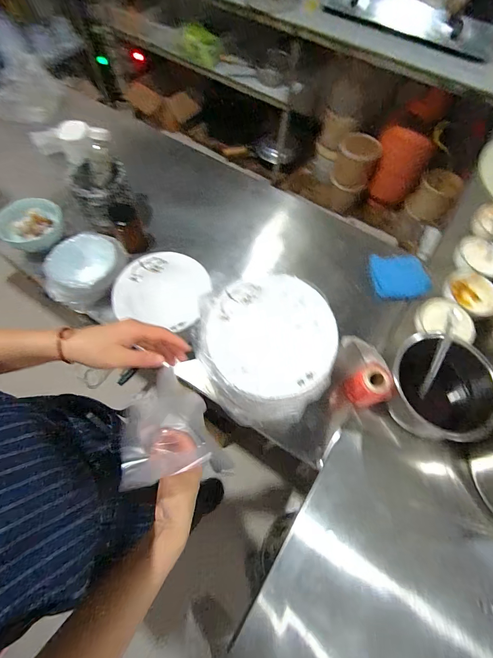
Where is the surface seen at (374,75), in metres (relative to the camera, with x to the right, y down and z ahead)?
(0.610, -1.208, 1.493)

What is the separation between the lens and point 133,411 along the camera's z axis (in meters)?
0.448

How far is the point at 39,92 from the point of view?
3.364ft

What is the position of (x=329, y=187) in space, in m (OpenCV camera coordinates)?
(0.536, -0.909, 2.019)

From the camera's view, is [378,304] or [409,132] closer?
[378,304]

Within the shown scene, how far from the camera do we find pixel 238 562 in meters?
1.049

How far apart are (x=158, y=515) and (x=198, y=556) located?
2.821ft

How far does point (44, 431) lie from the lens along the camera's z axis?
0.471m

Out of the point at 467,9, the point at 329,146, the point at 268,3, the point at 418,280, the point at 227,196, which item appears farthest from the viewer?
the point at 329,146

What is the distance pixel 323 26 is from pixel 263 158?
2.616ft

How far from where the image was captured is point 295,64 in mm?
1526

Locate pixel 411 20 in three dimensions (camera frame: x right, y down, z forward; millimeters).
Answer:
(677, -1261, 1284)

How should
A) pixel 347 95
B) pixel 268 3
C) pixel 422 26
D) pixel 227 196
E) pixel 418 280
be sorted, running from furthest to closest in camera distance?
pixel 347 95 > pixel 268 3 > pixel 422 26 > pixel 227 196 > pixel 418 280

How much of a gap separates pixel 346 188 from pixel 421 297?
4.814 feet

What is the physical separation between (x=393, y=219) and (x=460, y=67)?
760mm

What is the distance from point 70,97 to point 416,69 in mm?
1318

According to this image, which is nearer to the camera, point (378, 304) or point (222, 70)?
point (378, 304)

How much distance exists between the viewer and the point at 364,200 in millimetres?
1922

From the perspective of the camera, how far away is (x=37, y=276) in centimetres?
76.2

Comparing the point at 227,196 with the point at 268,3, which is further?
the point at 268,3

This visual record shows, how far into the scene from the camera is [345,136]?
179.2 centimetres

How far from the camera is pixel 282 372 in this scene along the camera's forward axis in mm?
462

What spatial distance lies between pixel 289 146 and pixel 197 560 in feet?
7.268
